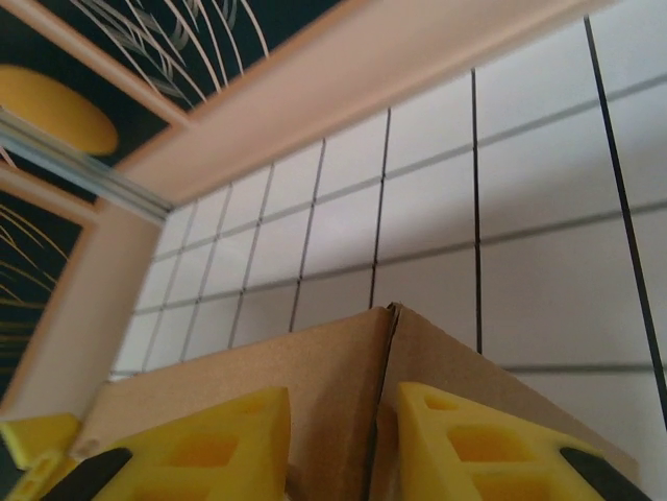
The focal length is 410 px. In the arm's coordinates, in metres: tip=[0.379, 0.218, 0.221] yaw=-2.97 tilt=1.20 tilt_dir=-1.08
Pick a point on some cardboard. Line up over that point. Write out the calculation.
Cardboard: at (341, 370)
Spot straight below the gripper: (357, 412)
Offset right in the image ≈ -0.008 m
Offset up in the image ≈ 0.013 m
Image right, in the arm's axes = (cos(yaw), sin(yaw)) = (cos(-2.97), sin(-2.97)) = (-0.985, -0.171)
Image up, in the arm's axes = (-sin(yaw), cos(yaw)) = (0.171, -0.985)
Move = offset right × image right + offset up × image up = -0.008 × (-0.985, -0.171) + 0.013 × (0.171, -0.985) = (0.010, -0.011) m
Goal = tip + move = (0.379, 0.218) + (0.010, -0.011) = (0.389, 0.207) m
Length of the move = √(0.010² + (-0.011)²) = 0.015 m
Lined up to begin with (within 0.02 m)? 0.015 < 0.02, so yes
